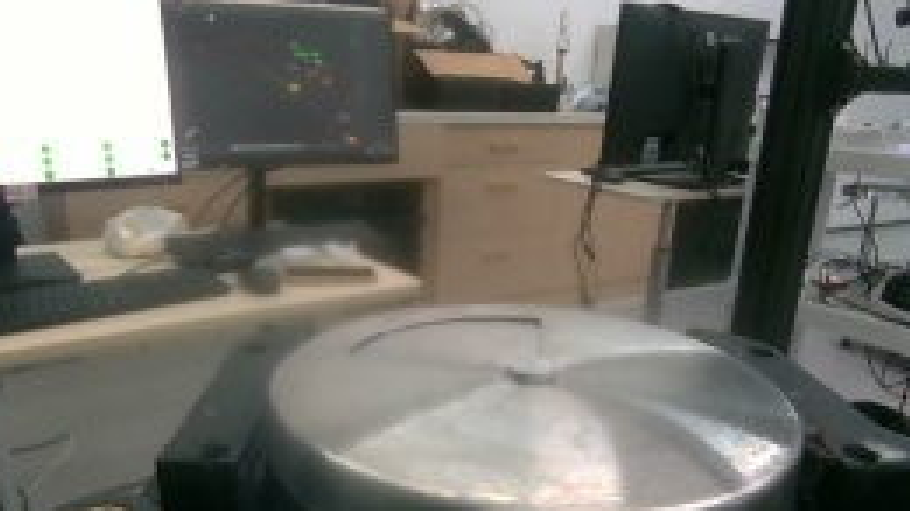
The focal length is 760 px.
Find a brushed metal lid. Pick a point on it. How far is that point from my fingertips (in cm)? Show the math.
Where the fingertips would meet: pixel (486, 385), depth ≈ 11.4 cm
Brushed metal lid: pixel (537, 456), depth ≈ 7.2 cm
Ahead = object depth - fingertip depth = 7.2 - 11.4 = -4.2 cm
Right of the fingertips ≈ 0.1 cm
Down from the fingertips ≈ 0.4 cm
Straight-line distance = √(ahead² + right² + down²) = √((-4.2)² + 0.1² + 0.4²) = 4.2 cm
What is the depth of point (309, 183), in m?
2.50
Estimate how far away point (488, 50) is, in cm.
296.4
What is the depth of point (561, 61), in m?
3.27
